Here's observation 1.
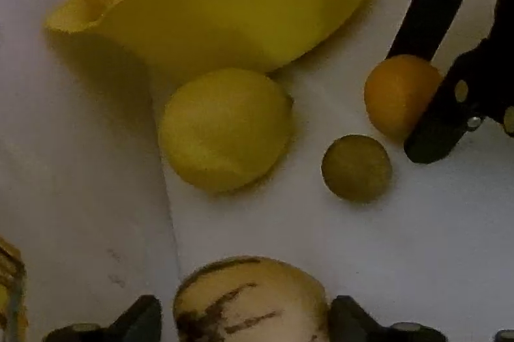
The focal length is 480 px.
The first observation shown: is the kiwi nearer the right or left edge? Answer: Right
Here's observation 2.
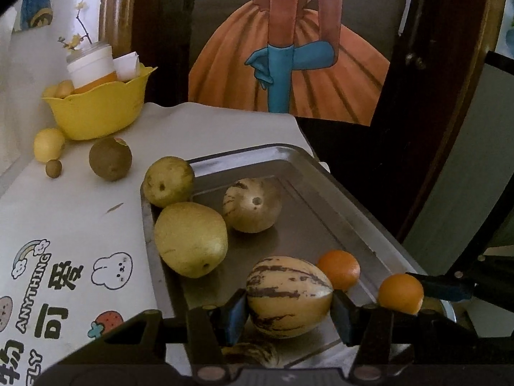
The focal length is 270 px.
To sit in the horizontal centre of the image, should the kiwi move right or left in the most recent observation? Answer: Right
